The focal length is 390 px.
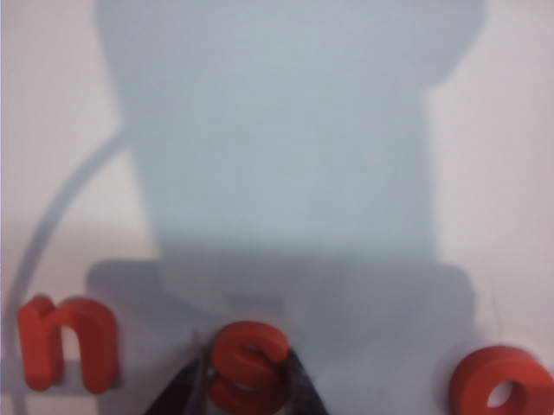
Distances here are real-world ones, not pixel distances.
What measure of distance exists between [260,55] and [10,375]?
0.103 metres

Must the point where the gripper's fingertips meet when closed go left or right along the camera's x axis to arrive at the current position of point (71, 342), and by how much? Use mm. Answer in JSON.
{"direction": "left", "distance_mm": 44}

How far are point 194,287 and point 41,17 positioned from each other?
0.221ft

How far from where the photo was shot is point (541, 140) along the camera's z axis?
0.086 m

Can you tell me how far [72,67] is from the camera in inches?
3.34

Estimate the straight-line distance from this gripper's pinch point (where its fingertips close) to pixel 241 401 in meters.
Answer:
0.011

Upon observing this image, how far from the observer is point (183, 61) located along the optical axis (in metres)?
0.084

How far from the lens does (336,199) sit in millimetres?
90

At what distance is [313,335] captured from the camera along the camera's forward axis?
9.8 centimetres

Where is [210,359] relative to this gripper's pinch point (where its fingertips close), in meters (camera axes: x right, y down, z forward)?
(-0.009, 0.002, 0.004)

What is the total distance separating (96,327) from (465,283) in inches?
3.47

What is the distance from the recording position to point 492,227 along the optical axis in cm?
9.0

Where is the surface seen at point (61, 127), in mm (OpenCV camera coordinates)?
(-49, -17, 88)

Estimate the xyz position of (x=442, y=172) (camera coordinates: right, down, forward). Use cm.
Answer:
(3.6, -0.8, 8.8)

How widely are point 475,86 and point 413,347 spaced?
0.062 meters

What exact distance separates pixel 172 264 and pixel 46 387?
0.046 metres

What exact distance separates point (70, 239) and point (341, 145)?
0.067m

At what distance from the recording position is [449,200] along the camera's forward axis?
89 mm

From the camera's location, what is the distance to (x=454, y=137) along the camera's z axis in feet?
0.283

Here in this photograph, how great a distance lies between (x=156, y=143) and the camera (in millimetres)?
88

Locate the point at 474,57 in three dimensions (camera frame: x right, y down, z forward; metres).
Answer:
(0.040, -0.031, 0.082)
